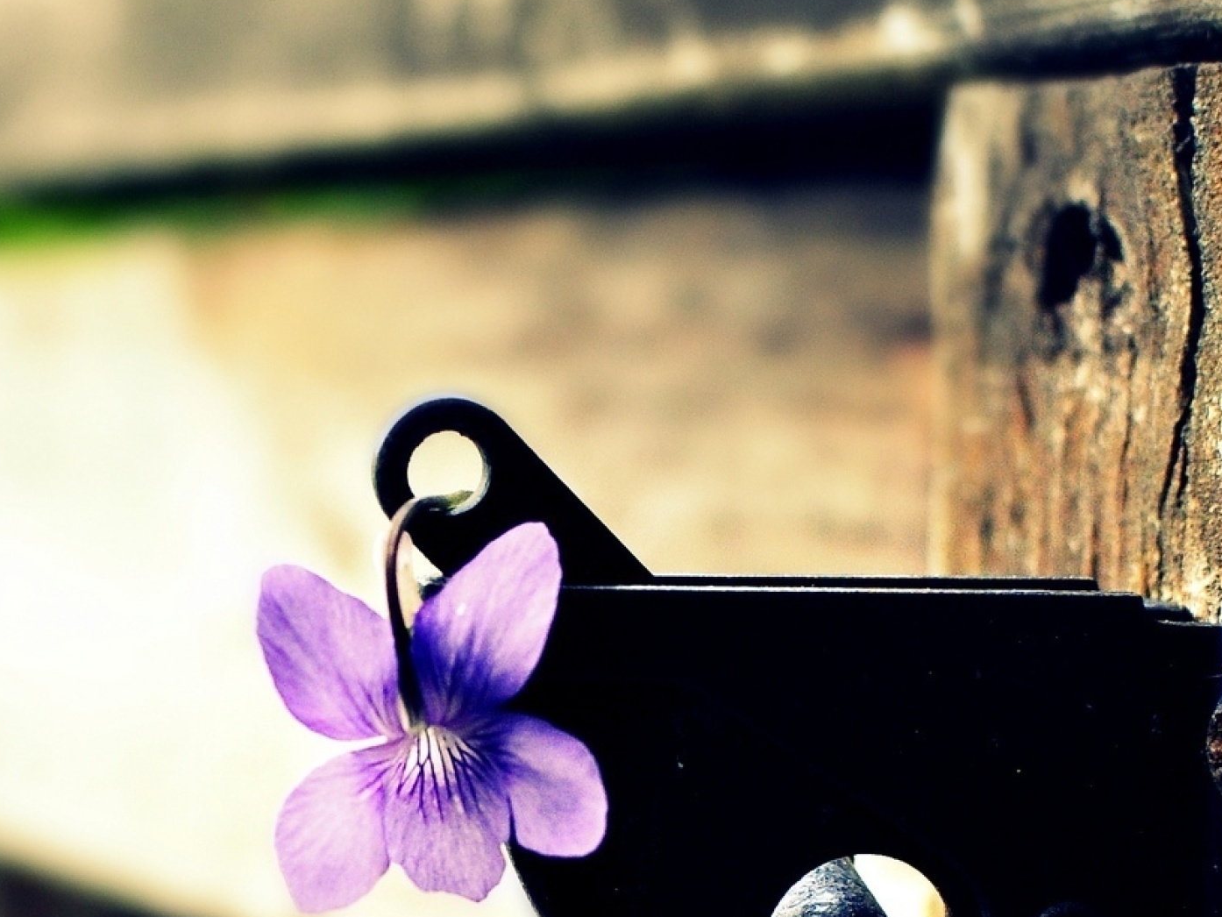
How far do you reckon the delicate purple petal at pixel (486, 625) is from the purple violet flower at pixel (431, 742)? A rough figure will do.
=> 1 centimeter
Estimate the distance from the camera to point (382, 762). A rough figure will do.
=> 24 centimeters
Can you tell how far the flower stem is from the camera? A rough figure will do.
=> 23 centimeters
How far is the delicate purple petal at pixel (486, 625) from where the picture was taken? A rough figure will do.
=> 23 centimeters
Camera-to-point (1211, 907) range? A rough figure will do.
=> 26 centimeters
From where this photo was taken, how far away is the purple violet flower? A rough figure will do.
=> 24 centimeters
Estimate the camera's range to point (322, 862). A rough figure will do.
=> 24 centimeters
Tell me how far into the scene point (1002, 636) sits, measured from the camera. A rough figure will do.
=> 25 centimeters
